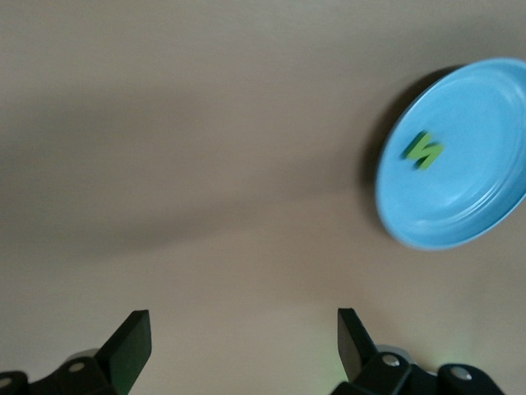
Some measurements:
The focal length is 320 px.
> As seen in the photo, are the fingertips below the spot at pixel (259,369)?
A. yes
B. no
B.
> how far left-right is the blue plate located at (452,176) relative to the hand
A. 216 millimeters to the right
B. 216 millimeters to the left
A.
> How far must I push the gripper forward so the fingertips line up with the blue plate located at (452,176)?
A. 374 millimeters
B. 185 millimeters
B.
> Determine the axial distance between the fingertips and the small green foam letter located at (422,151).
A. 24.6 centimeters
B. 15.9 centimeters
B.
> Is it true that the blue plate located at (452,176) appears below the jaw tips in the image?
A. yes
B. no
B.
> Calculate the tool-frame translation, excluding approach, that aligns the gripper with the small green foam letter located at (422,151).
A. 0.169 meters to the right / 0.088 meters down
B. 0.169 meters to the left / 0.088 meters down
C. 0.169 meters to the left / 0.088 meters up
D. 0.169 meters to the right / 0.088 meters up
D.
